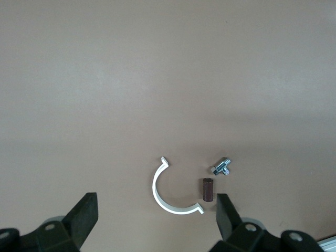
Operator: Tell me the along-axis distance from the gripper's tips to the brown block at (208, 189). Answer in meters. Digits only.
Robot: 0.398
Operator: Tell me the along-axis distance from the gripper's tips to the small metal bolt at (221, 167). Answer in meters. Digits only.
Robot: 0.400
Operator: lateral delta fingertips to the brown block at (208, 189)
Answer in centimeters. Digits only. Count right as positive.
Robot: 12.0
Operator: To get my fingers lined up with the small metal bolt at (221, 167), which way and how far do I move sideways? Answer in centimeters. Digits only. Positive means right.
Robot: 15.6
